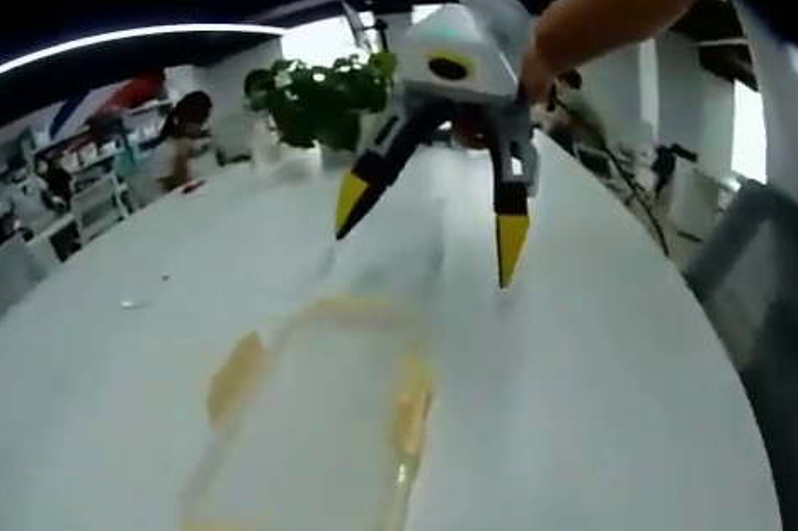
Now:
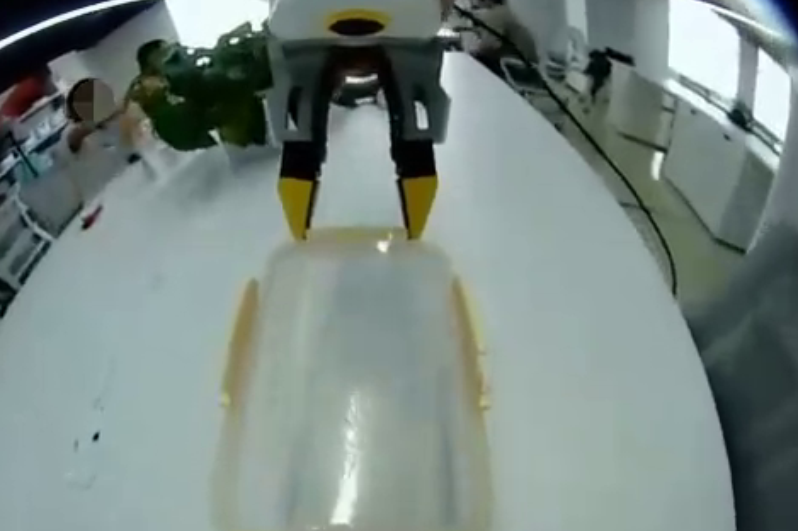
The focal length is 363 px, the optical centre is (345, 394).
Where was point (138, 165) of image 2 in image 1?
[243, 162]
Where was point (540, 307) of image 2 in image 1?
[546, 242]
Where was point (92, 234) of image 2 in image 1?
[189, 198]
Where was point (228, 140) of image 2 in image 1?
[325, 143]
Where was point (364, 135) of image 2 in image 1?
[434, 161]
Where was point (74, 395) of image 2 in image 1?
[152, 265]
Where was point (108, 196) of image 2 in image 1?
[210, 177]
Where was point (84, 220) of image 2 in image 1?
[186, 187]
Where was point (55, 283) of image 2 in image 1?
[151, 220]
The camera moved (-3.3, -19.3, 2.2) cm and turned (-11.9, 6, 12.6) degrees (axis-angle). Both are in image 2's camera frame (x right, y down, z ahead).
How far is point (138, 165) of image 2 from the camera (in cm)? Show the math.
Match in image 1: (243, 162)
Lens distortion: too large to triangulate
Depth by eye ≈ 78.5 cm
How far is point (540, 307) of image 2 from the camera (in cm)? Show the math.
Match in image 1: (546, 242)
Lens distortion: too large to triangulate
Depth by eye ≈ 27.6 cm
